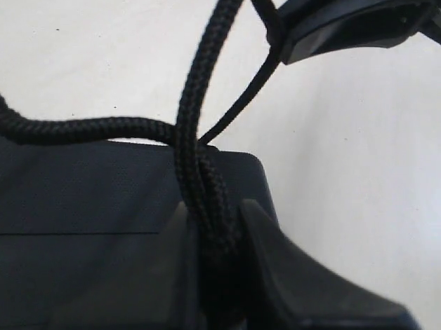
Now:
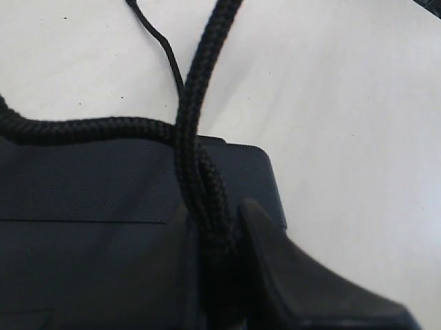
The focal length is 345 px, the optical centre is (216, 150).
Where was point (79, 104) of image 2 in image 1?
[72, 114]
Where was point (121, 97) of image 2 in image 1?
[114, 107]
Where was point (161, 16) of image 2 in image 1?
[153, 26]
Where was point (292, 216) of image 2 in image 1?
[286, 224]
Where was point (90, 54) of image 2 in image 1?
[82, 64]
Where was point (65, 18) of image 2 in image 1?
[58, 29]
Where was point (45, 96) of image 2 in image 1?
[38, 106]
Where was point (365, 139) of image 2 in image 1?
[357, 146]
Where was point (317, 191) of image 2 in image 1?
[310, 198]
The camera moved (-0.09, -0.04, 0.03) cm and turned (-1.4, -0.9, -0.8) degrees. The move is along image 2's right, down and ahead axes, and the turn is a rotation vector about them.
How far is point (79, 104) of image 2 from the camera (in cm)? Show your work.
Match in image 1: (72, 114)
Lens distortion: small
Corrected for the turn = (72, 114) rotated by (1.4, 0.9, 0.8) degrees = (78, 104)
Parallax in x = 78 - 79 = -1 px, too small to triangulate
Estimated depth ≈ 27.8 cm
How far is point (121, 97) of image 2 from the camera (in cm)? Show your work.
Match in image 1: (114, 107)
Lens distortion: small
Corrected for the turn = (114, 107) rotated by (1.4, 0.9, 0.8) degrees = (120, 97)
Parallax in x = 120 - 121 = -1 px, too small to triangulate
Estimated depth ≈ 29.8 cm
